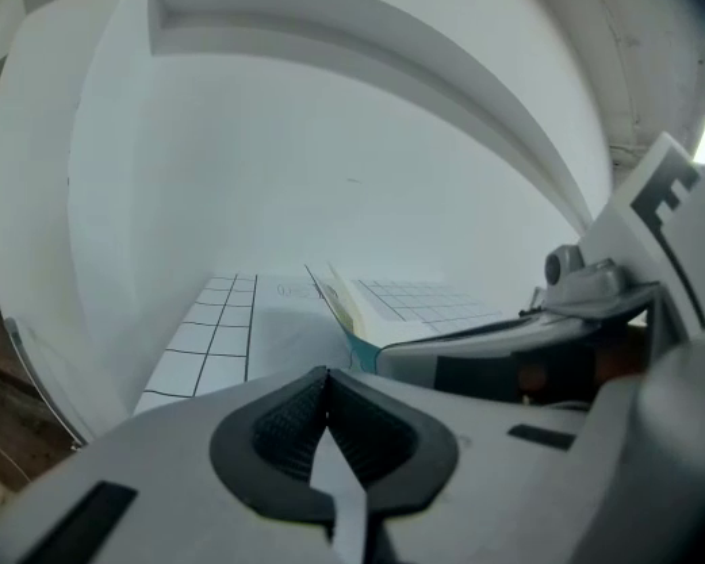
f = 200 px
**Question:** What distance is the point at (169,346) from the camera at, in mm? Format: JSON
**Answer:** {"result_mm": 196}

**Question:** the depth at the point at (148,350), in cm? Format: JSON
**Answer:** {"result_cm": 42.5}

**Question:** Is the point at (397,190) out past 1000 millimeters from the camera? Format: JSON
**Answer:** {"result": false}

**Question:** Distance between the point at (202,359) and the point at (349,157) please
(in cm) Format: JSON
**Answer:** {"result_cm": 54.4}

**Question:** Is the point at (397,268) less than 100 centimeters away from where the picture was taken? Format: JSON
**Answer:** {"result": true}

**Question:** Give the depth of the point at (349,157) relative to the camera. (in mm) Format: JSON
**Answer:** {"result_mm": 488}

